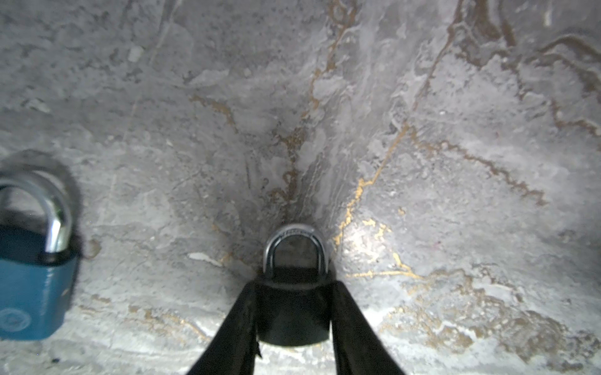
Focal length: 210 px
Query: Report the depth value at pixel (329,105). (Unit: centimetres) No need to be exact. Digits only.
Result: 8
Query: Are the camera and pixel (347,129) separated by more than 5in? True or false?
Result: False.
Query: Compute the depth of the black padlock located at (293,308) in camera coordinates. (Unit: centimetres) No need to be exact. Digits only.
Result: 8
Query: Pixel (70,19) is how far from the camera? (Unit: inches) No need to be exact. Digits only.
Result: 3
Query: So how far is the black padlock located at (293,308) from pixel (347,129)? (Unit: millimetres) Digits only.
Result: 69
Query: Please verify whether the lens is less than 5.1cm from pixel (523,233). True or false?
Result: False.
